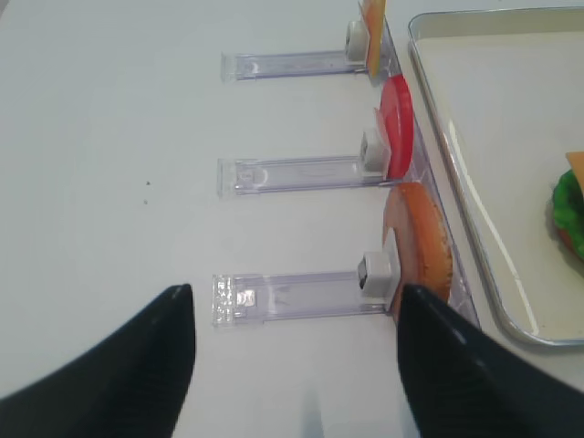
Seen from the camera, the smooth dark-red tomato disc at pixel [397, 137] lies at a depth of 33.9 centimeters.
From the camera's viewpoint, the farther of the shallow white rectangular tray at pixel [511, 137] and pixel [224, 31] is pixel [224, 31].
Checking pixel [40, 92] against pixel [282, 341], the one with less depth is pixel [282, 341].
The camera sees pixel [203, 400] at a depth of 29.4 centimeters.
